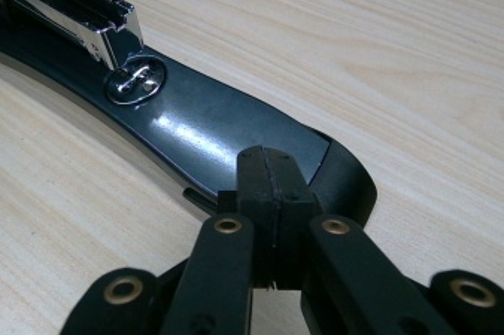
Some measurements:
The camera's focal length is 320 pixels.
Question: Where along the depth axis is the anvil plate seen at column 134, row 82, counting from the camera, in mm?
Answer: 133 millimeters

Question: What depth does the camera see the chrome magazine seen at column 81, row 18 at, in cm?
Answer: 12.2 centimeters

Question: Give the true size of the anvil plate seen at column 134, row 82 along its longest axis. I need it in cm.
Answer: 2.7 centimeters

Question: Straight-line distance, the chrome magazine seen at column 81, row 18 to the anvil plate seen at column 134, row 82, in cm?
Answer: 3.0 centimeters

